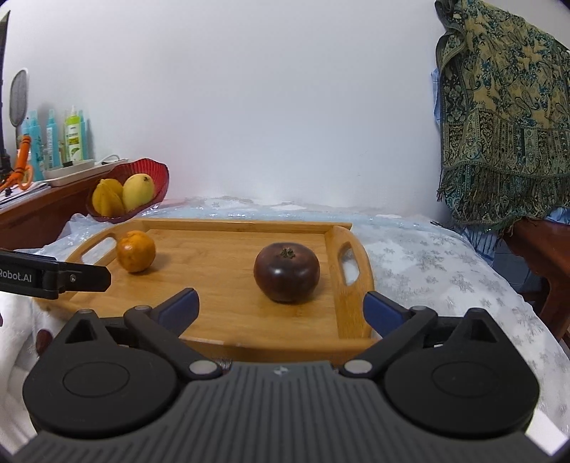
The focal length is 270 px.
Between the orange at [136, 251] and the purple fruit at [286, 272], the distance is 17.8cm.
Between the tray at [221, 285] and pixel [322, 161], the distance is 48.9cm.
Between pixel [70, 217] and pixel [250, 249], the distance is 49.1cm.
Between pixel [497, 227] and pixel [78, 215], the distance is 97.3cm.
